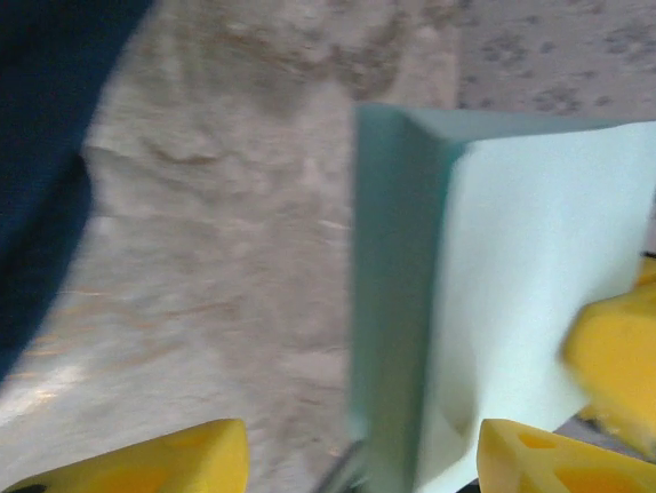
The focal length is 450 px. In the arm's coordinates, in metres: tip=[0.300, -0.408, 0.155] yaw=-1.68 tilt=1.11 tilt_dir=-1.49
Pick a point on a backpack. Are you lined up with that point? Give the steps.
Backpack: at (42, 137)
Where the gripper would land if lowered vertically: (12, 325)
Error right in the image ≈ 0.020 m
Error up in the image ≈ 0.062 m
Image right, in the arm's axes = (cos(yaw), sin(yaw)) = (cos(-1.68), sin(-1.68)) = (-0.109, -0.994)
Image up, in the arm's axes = (-sin(yaw), cos(yaw)) = (0.994, -0.109)
Move = error right · image right + error up · image up = 0.020 · (-0.109, -0.994) + 0.062 · (0.994, -0.109) = (0.059, -0.027) m
Target = tip + move = (0.300, -0.408) + (0.059, -0.027) = (0.359, -0.435) m
Length of the move = √(0.059² + (-0.027)²) = 0.065 m
Lined up (within 0.02 m)? 0.065 ≥ 0.02, so no
